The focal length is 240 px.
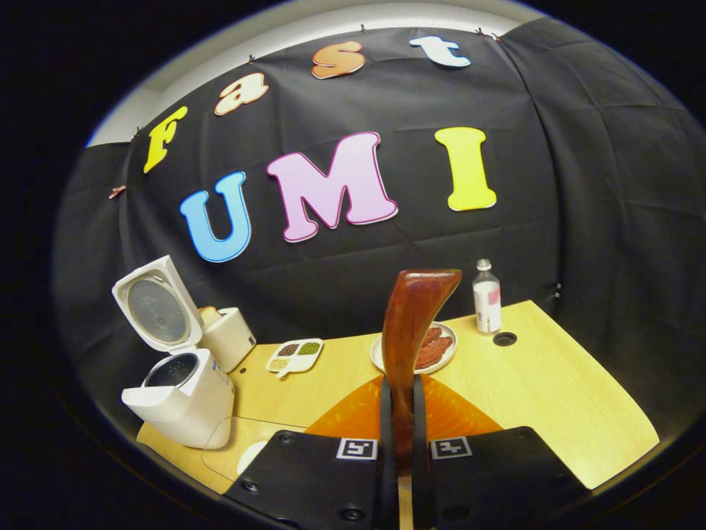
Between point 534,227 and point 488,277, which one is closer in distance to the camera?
point 488,277

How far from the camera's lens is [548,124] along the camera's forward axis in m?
0.43

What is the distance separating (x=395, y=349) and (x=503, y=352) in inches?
16.15

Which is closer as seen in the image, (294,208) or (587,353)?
(587,353)

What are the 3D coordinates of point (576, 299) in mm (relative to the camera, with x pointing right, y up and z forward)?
(735, -132, 511)

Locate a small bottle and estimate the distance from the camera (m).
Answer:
(487, 298), 0.415 m

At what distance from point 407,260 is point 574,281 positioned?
0.59m

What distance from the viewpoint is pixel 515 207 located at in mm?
570

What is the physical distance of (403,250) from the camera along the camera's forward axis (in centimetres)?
66.3

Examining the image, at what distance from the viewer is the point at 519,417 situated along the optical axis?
8.20 inches

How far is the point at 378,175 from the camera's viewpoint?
2.035 ft

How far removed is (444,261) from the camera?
650 millimetres

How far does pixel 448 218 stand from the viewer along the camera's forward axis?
0.62m

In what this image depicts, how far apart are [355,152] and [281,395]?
74.6cm

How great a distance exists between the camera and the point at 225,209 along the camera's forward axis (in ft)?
2.34

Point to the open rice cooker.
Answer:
[182,394]

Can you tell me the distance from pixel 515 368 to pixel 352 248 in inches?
21.37

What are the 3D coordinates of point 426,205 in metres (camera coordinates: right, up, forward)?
(0.200, 0.193, 0.619)

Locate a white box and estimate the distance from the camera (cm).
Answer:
(234,338), 65.8 cm
